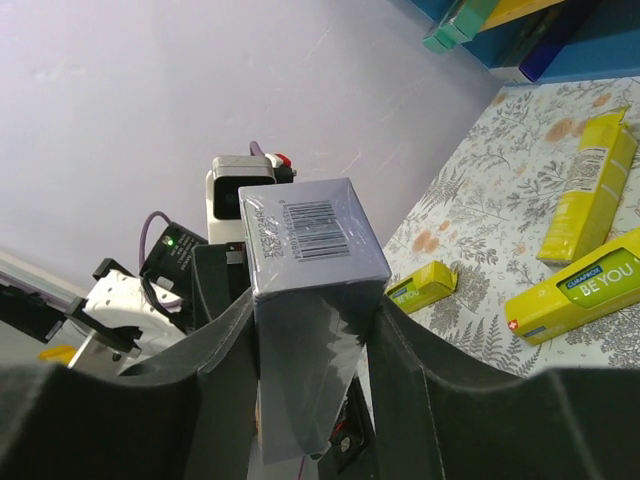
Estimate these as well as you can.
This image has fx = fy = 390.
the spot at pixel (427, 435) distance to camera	5.8 cm
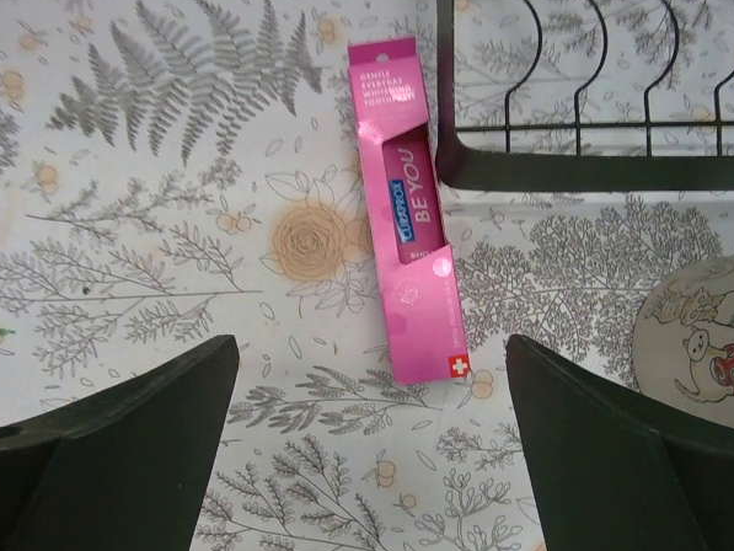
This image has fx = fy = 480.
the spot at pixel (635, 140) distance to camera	26.4 cm
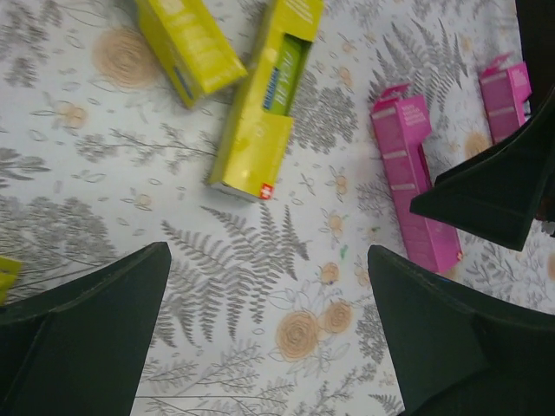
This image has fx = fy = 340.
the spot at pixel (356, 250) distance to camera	30.3 cm
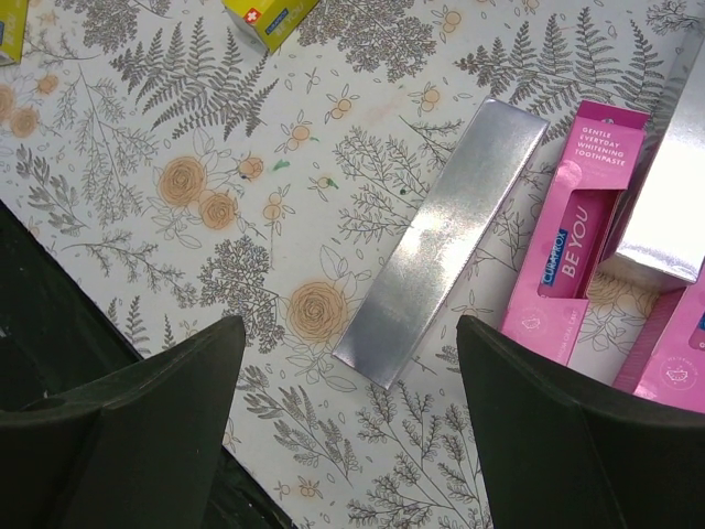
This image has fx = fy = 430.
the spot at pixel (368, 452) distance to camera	26.3 cm
